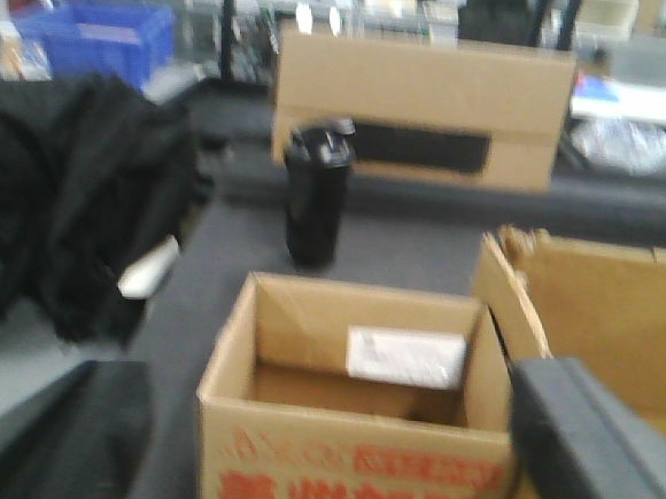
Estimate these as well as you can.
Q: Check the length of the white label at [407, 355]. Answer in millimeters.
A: Around 102 mm
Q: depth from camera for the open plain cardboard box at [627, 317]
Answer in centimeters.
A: Around 51.5 cm
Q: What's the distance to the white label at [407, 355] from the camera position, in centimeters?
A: Around 49.3 cm
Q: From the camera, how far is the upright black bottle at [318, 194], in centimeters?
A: Around 66.7 cm
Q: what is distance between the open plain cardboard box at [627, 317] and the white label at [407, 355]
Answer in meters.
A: Around 0.204 m
